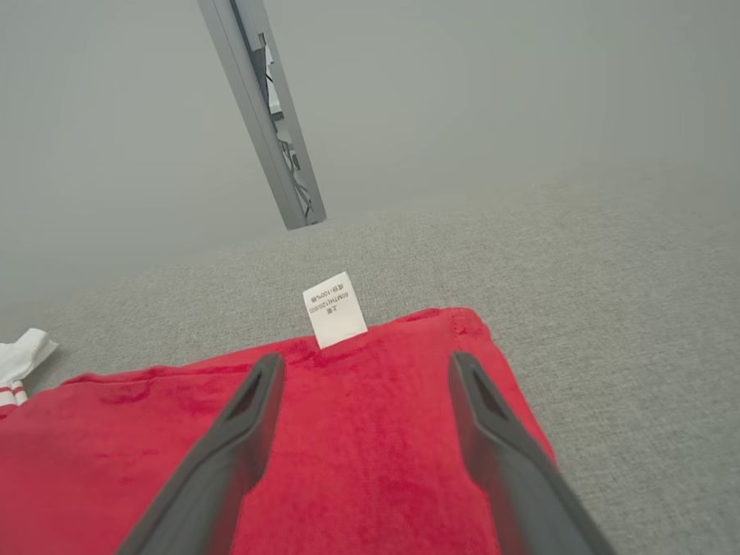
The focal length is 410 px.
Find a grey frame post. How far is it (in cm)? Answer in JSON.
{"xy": [261, 107], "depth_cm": 56.0}
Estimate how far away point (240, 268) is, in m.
0.324
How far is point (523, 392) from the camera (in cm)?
17.4
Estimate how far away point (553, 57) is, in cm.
53.4
